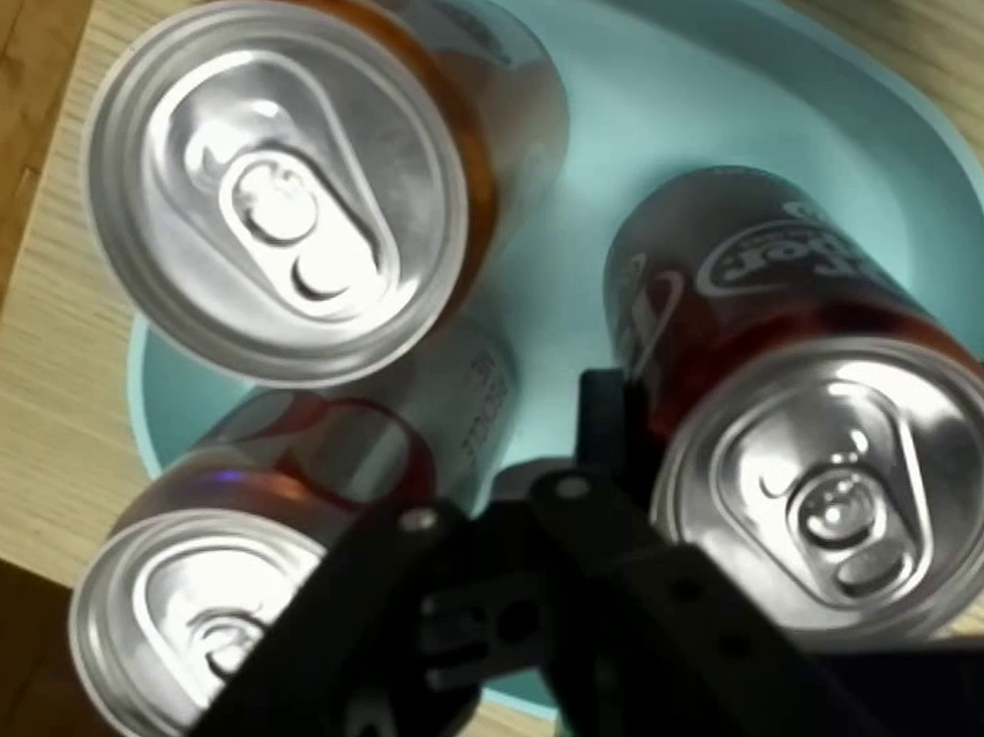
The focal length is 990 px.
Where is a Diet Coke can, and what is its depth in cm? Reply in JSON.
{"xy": [224, 536], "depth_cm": 15.7}
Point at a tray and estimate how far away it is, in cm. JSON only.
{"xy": [709, 78], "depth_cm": 23.0}
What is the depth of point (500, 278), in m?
0.252
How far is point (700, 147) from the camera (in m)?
0.237
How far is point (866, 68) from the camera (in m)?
0.204
